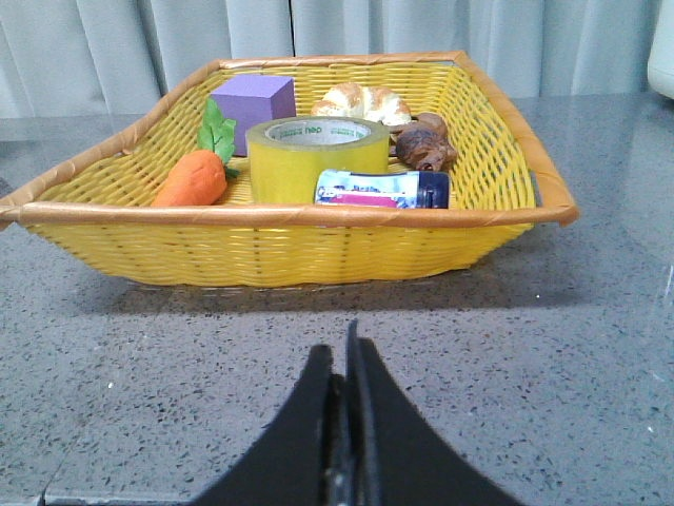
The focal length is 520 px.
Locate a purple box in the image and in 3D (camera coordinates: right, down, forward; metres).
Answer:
[254,103], at (-0.071, -0.123, 0.466)

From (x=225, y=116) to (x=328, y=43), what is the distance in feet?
0.970

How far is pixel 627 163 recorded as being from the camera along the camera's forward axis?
1.512ft

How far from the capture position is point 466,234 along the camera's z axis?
0.837 ft

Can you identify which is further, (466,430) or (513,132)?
(513,132)

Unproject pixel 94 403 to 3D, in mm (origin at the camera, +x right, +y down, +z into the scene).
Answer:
(-106, 72, 231)

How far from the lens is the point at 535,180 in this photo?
281 millimetres

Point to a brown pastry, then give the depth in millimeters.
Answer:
(424, 146), 434 millimeters

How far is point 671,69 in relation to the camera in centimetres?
58.6

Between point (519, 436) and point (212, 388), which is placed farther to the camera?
point (212, 388)

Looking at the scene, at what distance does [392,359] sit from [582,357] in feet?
0.284

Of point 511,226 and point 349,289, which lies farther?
point 349,289

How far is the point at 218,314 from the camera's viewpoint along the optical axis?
0.940 ft

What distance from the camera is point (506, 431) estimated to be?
8.03 inches

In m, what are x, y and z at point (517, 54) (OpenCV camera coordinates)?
(0.243, -0.247, 0.692)

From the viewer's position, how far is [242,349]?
258 mm

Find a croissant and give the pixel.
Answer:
[360, 101]

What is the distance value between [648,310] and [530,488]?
136mm

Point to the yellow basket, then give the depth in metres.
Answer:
[295, 248], 0.264 metres

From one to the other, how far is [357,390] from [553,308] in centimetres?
21.5

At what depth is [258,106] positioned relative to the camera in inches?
18.39

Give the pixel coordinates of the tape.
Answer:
(317,158)

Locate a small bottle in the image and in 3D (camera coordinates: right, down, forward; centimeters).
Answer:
(380, 189), at (2.7, -3.0, 30.0)
